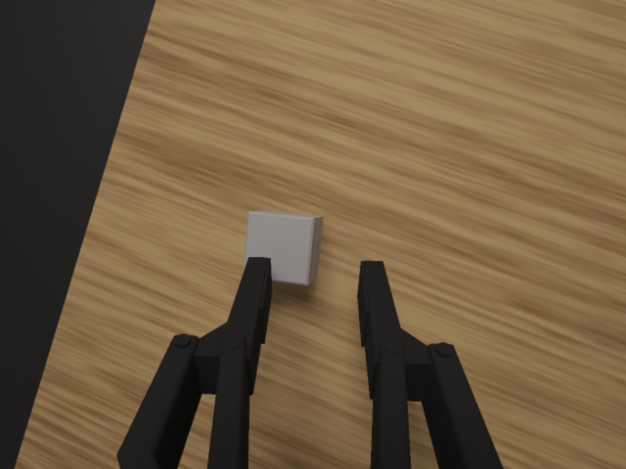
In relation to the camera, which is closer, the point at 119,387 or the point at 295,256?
the point at 295,256

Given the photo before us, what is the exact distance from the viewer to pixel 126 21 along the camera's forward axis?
215 mm

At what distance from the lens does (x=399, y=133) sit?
195mm

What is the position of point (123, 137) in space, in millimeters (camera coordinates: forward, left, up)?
(216, 93, 48)

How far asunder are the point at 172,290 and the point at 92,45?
12.8cm

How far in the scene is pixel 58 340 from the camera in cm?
22.9

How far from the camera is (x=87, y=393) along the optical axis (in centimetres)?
22.8

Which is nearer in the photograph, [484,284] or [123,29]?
[484,284]

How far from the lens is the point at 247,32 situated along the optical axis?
0.666 ft

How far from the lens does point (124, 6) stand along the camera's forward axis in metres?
0.214

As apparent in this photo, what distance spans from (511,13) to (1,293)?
283 millimetres

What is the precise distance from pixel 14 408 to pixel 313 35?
248 millimetres

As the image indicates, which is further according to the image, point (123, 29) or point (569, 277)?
point (123, 29)

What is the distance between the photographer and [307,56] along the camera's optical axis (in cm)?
19.9

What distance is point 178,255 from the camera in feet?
0.706

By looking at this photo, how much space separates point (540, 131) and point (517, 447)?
139 millimetres

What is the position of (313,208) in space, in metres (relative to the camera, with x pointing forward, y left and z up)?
(0.203, 0.000, 0.012)
